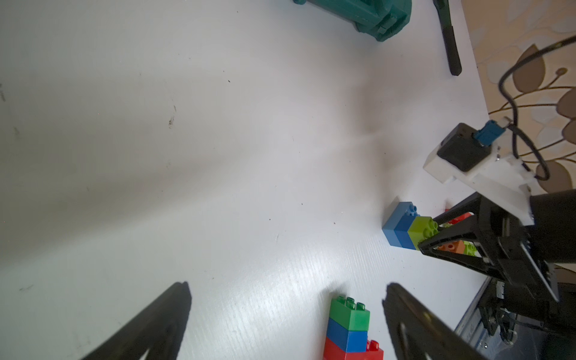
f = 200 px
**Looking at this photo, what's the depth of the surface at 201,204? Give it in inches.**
7.2 in

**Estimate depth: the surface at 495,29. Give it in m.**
0.572 m

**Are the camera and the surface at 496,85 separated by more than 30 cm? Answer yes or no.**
yes

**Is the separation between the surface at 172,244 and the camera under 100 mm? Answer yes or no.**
no

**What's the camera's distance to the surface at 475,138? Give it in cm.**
19.4 cm

